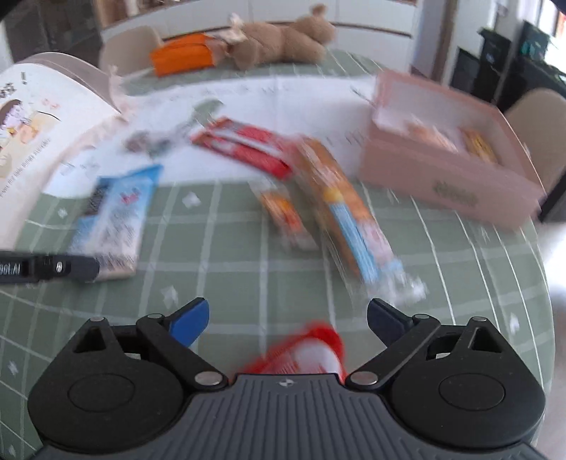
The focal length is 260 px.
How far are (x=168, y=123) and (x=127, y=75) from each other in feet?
1.493

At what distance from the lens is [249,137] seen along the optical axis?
0.931 ft

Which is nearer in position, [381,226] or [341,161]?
[381,226]

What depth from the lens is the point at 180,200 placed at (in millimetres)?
242

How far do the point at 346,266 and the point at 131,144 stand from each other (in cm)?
32.6

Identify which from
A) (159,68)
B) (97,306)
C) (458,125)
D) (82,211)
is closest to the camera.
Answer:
(97,306)

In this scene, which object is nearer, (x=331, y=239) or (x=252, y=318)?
(x=252, y=318)

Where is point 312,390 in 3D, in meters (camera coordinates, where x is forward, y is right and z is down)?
(0.053, 0.006, 0.035)

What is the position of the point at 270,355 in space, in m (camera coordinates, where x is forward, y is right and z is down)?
(0.160, -0.010, 0.076)

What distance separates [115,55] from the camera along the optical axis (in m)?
0.878

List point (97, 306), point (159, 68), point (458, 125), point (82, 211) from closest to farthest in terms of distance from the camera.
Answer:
point (97, 306) → point (82, 211) → point (458, 125) → point (159, 68)

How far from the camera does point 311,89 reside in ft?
1.270

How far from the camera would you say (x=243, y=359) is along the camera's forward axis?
159 mm

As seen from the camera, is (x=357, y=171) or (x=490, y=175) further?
(x=357, y=171)

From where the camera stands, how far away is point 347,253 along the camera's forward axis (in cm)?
18.1

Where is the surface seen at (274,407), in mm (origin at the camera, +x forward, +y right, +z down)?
(47, -2, 35)

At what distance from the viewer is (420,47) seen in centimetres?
223.1

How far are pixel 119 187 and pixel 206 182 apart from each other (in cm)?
9.9

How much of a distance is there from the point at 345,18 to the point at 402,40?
1.058ft

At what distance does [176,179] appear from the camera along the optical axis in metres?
0.260

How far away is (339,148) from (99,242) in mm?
267

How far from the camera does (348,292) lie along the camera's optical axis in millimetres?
186

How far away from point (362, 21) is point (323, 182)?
1296mm
